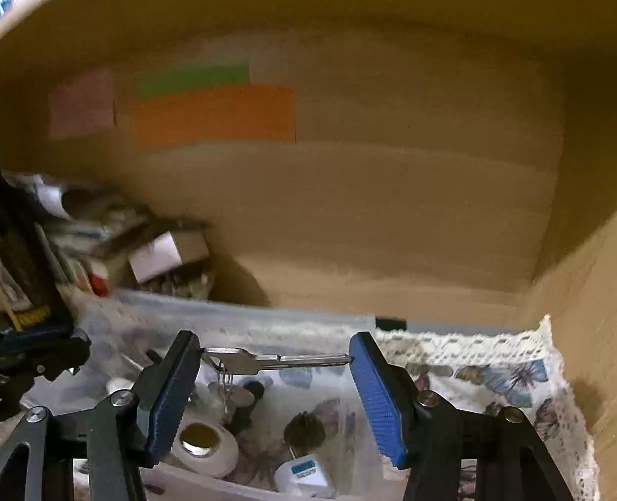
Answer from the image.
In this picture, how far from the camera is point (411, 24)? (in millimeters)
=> 231 mm.
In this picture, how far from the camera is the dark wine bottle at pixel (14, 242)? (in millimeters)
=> 213 mm.
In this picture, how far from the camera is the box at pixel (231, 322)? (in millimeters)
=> 322 mm.
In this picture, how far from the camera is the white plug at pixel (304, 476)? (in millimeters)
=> 154 mm.
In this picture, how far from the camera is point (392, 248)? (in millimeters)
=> 346 mm.
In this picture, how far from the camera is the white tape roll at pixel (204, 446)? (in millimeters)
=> 169 mm.
